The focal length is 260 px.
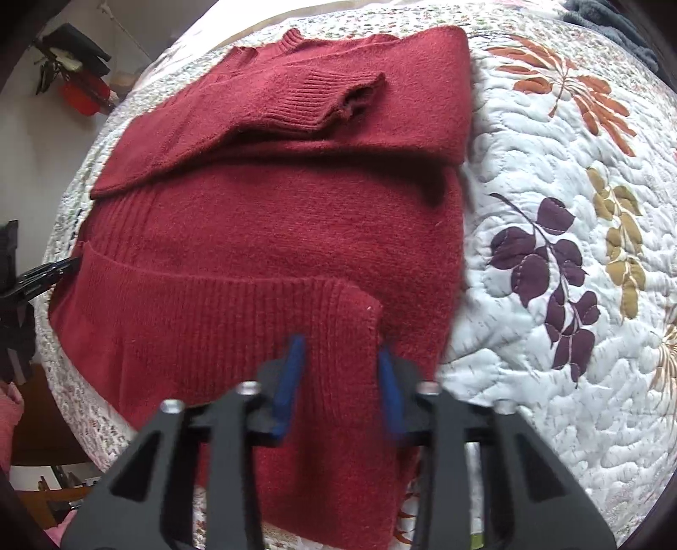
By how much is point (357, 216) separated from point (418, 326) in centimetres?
6.3

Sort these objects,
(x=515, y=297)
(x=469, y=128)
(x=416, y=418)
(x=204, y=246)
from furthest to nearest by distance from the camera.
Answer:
(x=204, y=246), (x=469, y=128), (x=515, y=297), (x=416, y=418)

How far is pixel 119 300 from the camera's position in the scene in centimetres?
16.9

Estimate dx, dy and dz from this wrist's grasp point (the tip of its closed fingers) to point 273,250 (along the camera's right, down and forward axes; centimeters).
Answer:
(-3.7, -5.2, 1.2)

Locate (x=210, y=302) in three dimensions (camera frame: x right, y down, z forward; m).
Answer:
(-0.073, 0.014, 0.135)

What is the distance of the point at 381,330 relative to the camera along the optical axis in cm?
11.5

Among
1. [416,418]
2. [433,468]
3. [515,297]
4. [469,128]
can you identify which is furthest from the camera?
[469,128]

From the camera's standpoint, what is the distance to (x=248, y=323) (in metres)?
0.124

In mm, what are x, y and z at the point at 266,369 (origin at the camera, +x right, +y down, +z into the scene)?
(-27, 35, 92)

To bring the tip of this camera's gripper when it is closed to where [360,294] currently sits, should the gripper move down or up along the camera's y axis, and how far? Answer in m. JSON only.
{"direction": "up", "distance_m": 0.029}

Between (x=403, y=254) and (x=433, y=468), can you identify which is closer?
(x=433, y=468)

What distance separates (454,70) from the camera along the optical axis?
129 millimetres

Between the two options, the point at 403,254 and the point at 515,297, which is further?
the point at 403,254

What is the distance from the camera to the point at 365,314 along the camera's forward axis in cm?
11.2

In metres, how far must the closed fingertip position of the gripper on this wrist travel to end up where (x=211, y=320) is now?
0.074

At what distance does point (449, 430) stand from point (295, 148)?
165 mm

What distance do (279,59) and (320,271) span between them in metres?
0.271

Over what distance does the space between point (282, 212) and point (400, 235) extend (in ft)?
0.226

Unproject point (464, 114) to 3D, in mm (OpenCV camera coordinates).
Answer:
(75, -98, 120)

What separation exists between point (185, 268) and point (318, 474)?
0.502 feet

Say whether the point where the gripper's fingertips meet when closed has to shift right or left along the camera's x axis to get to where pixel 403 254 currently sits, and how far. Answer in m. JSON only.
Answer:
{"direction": "right", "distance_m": 0.029}

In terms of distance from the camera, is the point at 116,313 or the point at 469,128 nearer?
the point at 469,128

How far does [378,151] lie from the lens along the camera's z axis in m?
0.131

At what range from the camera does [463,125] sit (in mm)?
118

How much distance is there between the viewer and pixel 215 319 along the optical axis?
0.133 meters

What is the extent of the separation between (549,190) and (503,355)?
3.40 inches

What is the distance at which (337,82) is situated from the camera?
6.08 inches
